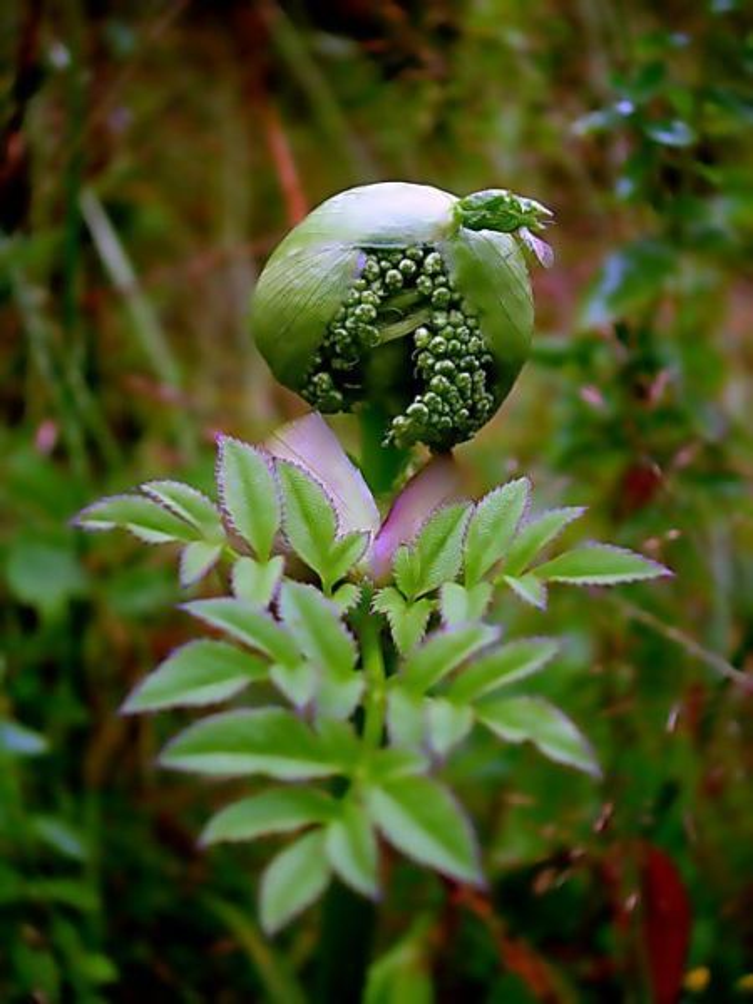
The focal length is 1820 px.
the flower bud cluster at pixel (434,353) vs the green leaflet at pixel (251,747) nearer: the green leaflet
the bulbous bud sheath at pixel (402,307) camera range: 0.365 meters
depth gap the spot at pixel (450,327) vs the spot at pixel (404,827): 0.069 meters
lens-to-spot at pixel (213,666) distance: 0.316 meters
